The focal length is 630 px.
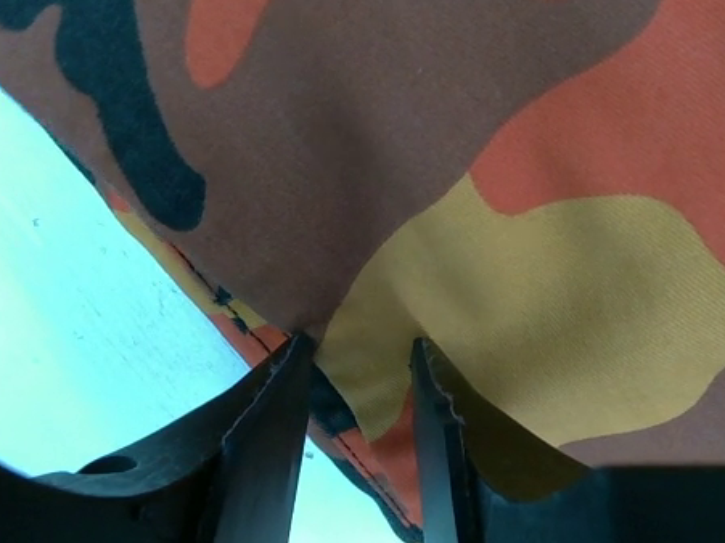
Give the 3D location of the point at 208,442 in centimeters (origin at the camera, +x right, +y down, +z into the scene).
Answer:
(-2.0, 2.3, 8.4)

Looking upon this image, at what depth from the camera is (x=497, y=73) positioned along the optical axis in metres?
0.112

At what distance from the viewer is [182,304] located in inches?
5.86

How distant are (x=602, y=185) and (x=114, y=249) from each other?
10.6 centimetres

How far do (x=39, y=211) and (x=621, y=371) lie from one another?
134 millimetres

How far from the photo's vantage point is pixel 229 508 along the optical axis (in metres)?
0.076

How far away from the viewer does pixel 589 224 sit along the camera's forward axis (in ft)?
0.406

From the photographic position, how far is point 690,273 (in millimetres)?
124

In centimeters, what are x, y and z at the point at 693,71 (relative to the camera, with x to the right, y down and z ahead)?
(5.7, -3.5, 10.6)

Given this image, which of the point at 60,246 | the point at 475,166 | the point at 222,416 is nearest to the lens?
the point at 222,416

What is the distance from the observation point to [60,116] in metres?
0.128

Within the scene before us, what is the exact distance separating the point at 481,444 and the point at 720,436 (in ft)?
0.303

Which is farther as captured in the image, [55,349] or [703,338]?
[55,349]

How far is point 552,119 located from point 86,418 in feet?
0.472

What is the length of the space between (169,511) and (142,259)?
0.095 meters

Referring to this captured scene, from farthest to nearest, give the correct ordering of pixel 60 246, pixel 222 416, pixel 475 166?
pixel 60 246
pixel 475 166
pixel 222 416

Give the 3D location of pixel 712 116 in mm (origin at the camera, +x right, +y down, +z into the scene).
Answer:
(63, -28, 109)

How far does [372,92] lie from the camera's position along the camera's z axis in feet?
0.382

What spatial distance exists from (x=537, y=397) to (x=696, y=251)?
47mm

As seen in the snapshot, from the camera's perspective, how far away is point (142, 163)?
131 millimetres

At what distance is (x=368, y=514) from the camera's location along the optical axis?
0.179 meters

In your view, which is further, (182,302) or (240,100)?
(182,302)
